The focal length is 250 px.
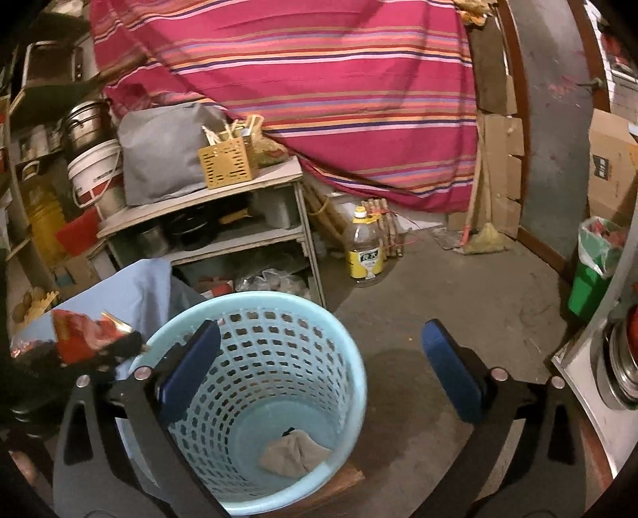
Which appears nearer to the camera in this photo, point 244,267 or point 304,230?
point 304,230

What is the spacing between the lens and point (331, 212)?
3.448 ft

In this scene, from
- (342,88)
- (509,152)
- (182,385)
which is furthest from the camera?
(509,152)

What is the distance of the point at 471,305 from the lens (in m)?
0.840

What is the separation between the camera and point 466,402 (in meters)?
0.062

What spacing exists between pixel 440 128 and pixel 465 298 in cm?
78.7

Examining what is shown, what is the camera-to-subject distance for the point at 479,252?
108.4 cm

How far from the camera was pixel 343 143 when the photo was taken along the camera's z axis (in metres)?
0.952

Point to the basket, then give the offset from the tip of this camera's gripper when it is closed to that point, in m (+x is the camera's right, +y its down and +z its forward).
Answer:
[255,296], offset (-0.077, 0.015, 0.160)

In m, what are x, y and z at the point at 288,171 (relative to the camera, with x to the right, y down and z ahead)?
(-0.089, -0.243, 0.694)

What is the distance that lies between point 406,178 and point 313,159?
450mm

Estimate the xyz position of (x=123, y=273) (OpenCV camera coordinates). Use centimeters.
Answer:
(-45.0, 4.6, 43.5)

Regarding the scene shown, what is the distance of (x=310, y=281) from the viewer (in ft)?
3.338

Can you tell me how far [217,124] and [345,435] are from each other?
2.897 ft

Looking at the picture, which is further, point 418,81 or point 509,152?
point 509,152

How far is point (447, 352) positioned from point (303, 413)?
360 mm

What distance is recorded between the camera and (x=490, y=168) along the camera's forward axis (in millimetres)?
1102

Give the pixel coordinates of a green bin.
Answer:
(590, 279)

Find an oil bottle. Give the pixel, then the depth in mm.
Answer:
(365, 255), 967 mm

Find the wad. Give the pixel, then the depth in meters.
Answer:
(295, 454), 0.274 meters

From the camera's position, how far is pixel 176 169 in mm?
669
